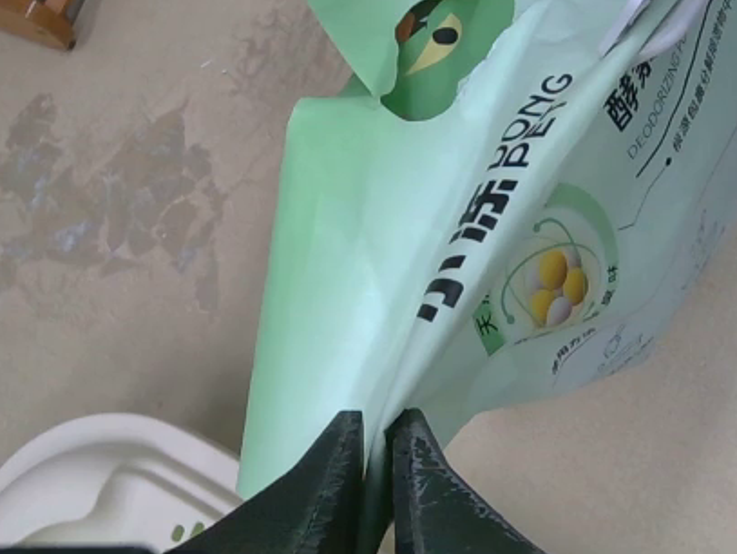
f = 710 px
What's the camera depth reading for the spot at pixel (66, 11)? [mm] Close to 407 millimeters.
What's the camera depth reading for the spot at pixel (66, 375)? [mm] Close to 382 millimeters.
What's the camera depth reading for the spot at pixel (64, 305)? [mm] Close to 391 millimeters.
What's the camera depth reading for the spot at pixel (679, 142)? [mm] Close to 186 millimeters.
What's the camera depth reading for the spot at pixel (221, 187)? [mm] Close to 382 millimeters.
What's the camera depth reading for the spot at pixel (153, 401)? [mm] Close to 367 millimeters.
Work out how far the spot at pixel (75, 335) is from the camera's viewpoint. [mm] 386 millimeters.
